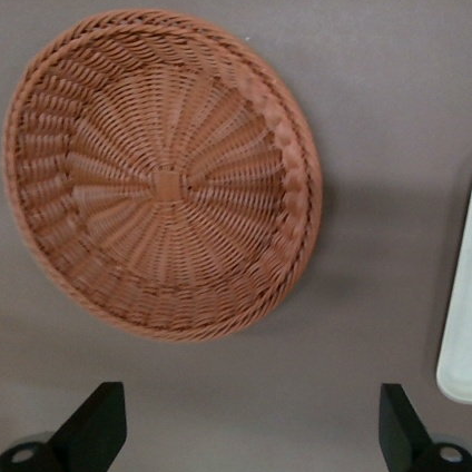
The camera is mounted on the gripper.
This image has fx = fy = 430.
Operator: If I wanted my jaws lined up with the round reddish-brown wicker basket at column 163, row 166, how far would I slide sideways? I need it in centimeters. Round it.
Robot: 11 centimeters to the left
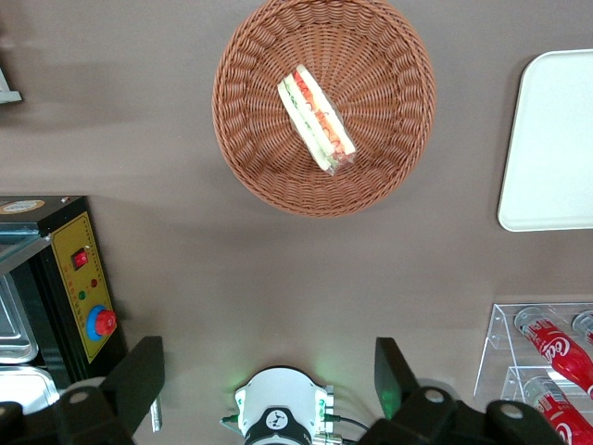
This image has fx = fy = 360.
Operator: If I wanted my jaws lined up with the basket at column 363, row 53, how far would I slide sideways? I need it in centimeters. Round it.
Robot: 10 centimeters to the right
